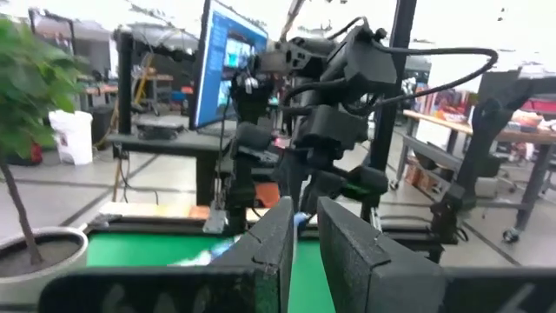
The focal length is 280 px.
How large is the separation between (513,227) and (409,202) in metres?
1.02

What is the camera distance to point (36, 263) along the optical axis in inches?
16.75

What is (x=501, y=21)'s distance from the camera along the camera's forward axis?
3866 millimetres

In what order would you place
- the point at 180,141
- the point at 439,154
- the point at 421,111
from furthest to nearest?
the point at 421,111, the point at 439,154, the point at 180,141

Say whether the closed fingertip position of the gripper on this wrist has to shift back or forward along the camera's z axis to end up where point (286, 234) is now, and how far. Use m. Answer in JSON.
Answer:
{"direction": "back", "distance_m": 0.035}

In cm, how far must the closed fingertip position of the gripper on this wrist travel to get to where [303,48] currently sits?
31.8

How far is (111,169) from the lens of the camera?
11.283 feet

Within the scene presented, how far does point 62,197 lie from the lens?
265.5 centimetres

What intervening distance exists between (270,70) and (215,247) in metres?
0.46

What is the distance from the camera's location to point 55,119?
329.8 cm

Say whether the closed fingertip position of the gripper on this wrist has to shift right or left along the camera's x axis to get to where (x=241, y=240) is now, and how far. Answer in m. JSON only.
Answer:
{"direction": "left", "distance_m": 0.020}

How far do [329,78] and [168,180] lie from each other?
3248 millimetres

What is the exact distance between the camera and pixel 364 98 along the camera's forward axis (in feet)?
1.09

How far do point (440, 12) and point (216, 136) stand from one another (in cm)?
432.9

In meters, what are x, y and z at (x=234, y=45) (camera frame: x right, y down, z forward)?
(-0.189, -0.465, 1.146)

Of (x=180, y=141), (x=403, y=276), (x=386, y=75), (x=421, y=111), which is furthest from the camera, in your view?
(x=421, y=111)

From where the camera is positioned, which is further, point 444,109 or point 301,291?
point 444,109

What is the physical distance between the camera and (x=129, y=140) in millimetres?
1143

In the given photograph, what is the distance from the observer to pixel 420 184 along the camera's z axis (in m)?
3.71

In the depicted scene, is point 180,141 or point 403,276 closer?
point 403,276

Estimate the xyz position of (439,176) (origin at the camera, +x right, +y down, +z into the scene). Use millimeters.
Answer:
(1801, 188, 3175)

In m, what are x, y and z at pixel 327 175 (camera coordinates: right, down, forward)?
(0.053, 0.018, 0.322)

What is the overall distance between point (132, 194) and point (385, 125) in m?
2.81

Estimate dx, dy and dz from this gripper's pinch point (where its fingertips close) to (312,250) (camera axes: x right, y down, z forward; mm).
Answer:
(75, 224, 640)

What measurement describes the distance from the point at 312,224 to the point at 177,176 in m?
2.85

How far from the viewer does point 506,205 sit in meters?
2.69

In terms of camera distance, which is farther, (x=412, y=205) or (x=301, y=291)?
(x=412, y=205)
